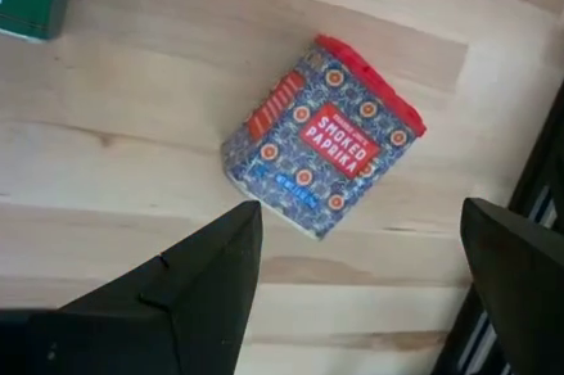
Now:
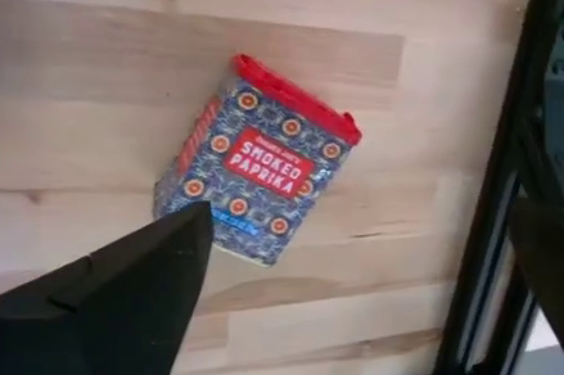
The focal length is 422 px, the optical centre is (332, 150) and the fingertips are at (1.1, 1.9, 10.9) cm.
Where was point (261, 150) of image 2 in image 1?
[335, 127]
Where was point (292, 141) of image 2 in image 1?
[365, 123]
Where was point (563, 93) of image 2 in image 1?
out of view
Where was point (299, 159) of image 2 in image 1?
[367, 142]
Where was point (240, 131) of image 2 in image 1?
[321, 106]
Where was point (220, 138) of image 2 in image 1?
[302, 108]
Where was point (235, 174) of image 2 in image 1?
[308, 145]
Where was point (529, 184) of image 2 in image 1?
[562, 201]
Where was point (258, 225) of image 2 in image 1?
[318, 198]
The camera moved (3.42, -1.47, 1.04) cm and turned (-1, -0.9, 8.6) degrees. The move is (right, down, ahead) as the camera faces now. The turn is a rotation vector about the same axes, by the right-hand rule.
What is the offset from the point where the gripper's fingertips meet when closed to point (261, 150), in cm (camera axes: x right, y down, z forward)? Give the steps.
Same point in image 1: (335, 127)
Lens distortion: small
With the camera's turn undone = (335, 127) rotated by (1, 0.9, -8.6) degrees = (338, 119)
Parallax in x = 338 - 261 = 77 px
Pixels from centre = 338 - 332 = 6 px
Depth = (focal length * move right - pixels from centre * move ahead) / parallax = (422 * 3.42 - 6 * 1.04) / 77 = (1443.24 - 6.24) / 77 = 1437 / 77 = 18.7 cm
Right of the camera = (x - centre x) * depth / focal length = (261 - 332) * 18.7 / 422 = -3.1 cm
Down from the camera = (y - centre y) * depth / focal length = (150 - 150) * 18.7 / 422 = 0.0 cm
From the fingertips = (right, down, depth) - fingertips = (-3.1, 0.0, 18.7) - (1.1, 1.9, 10.9) = (-4.2, -1.9, 7.8) cm
Between the fingers? no
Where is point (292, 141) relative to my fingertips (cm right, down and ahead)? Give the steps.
Same point in image 1: (365, 123)
Lens distortion: small
With the camera's turn undone = (365, 123) rotated by (1, 0.9, -8.6) degrees = (367, 110)
Parallax in x = 367 - 292 = 75 px
Pixels from centre = 367 - 332 = 35 px
Depth = (focal length * move right - pixels from centre * move ahead) / parallax = (422 * 3.42 - 35 * 1.04) / 75 = (1443.24 - 36.4) / 75 = 1406.84 / 75 = 18.8 cm
Right of the camera = (x - centre x) * depth / focal length = (292 - 332) * 18.8 / 422 = -1.8 cm
Down from the camera = (y - centre y) * depth / focal length = (141 - 150) * 18.8 / 422 = -0.4 cm
From the fingertips = (right, down, depth) - fingertips = (-1.8, -0.4, 18.8) - (1.1, 1.9, 10.9) = (-2.9, -2.3, 7.9) cm
Between the fingers? no
